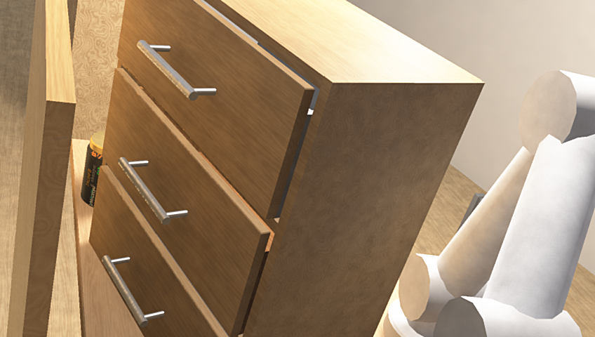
Seen from the camera, pixel (97,197) lies at a depth of 984 millimetres.
Seen from the camera, pixel (413,261) lies at a depth of 1015 millimetres.
Seen from the camera, pixel (464,224) lies at a depth of 928 millimetres.
Seen from the camera, pixel (81,198) lies at a depth of 1137 millimetres.
